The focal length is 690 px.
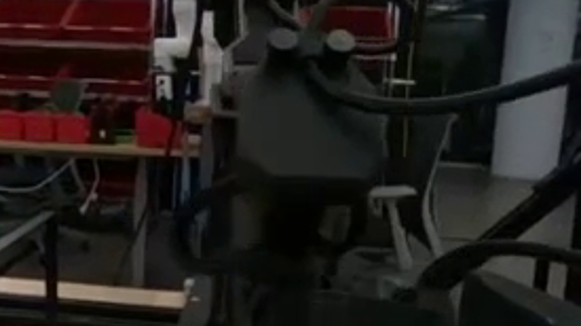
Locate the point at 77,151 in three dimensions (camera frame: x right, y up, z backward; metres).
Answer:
(-0.956, 0.053, -2.962)

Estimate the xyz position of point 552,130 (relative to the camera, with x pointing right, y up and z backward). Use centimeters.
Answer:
(175.7, 21.8, -501.8)

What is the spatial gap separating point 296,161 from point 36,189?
137.05 inches

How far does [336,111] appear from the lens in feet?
0.90

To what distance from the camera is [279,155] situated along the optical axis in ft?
0.86

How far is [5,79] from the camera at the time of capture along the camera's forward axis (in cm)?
369.6

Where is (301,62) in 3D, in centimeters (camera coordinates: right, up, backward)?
(0.3, 4.1, -28.4)

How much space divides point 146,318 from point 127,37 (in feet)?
10.41

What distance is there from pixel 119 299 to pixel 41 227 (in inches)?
14.31

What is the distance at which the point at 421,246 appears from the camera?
3166 mm

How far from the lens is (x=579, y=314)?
0.313 ft

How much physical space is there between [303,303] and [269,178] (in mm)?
49

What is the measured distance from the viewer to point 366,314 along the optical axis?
25.9 centimetres

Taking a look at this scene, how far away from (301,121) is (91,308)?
0.60m

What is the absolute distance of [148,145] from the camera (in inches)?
119.73

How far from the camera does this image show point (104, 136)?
125.48 inches

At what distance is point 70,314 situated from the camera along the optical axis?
77.2 cm

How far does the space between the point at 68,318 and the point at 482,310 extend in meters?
0.72
